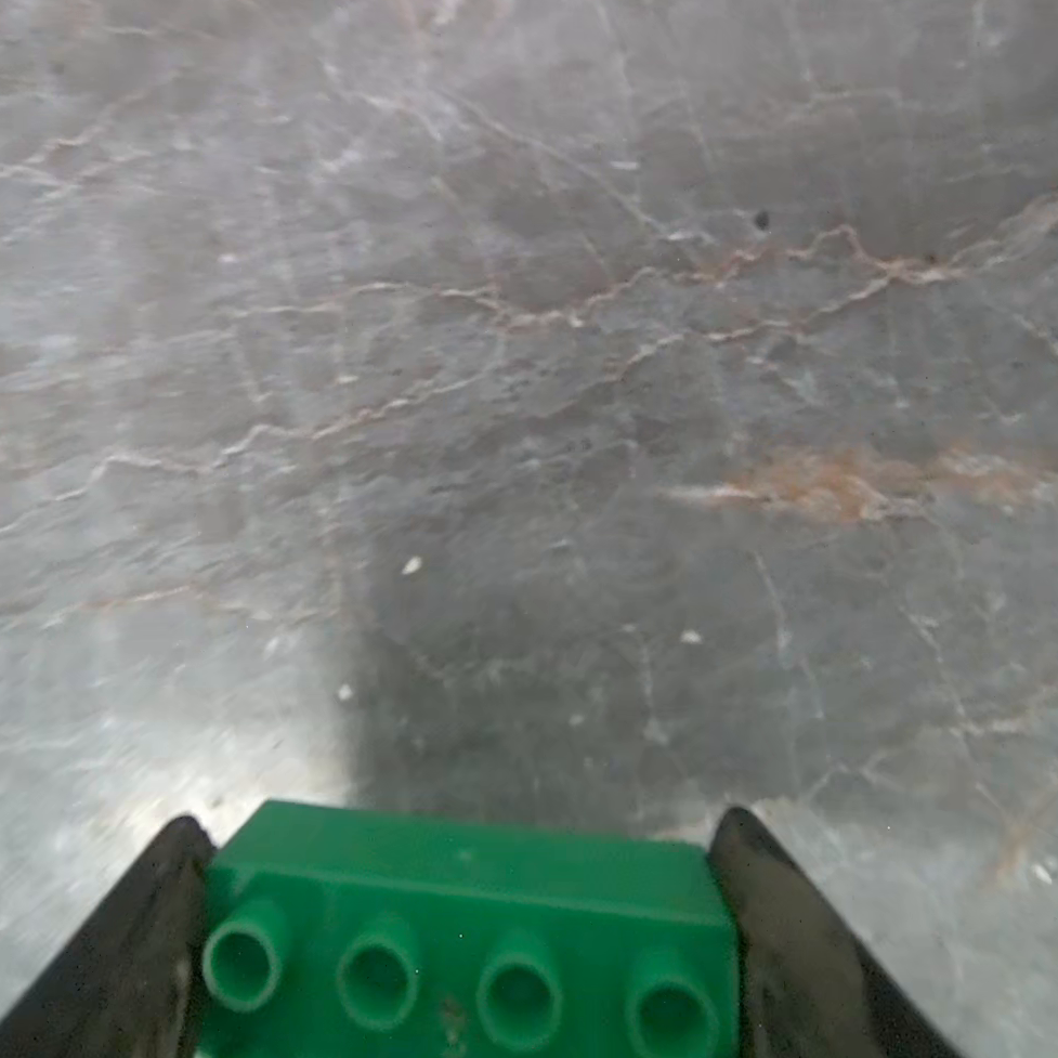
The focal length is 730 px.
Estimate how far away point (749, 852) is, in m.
0.084
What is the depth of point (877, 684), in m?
0.114
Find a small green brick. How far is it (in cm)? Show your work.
Location: (418, 953)
Endpoints: (207, 943), (735, 943)
Size in the image = 735 - 207 = 528 px
True size ≈ 5.8 cm
Depth = focal length * true size / size in the image = 730 * 5.8 / 528 = 8.0 cm
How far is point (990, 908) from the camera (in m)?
0.114
